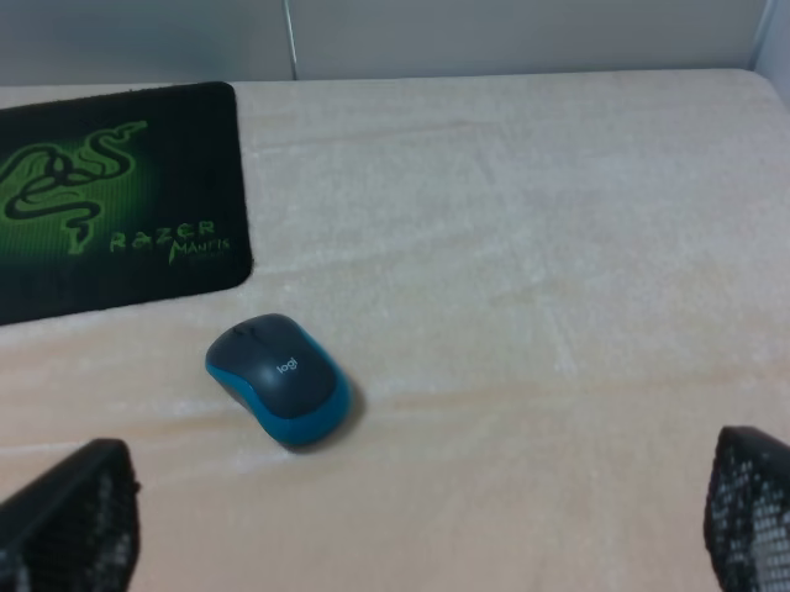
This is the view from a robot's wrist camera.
Seen from the camera, the mouse lies at a depth of 40.2 centimetres.
The mouse is roughly 5.3 centimetres across.
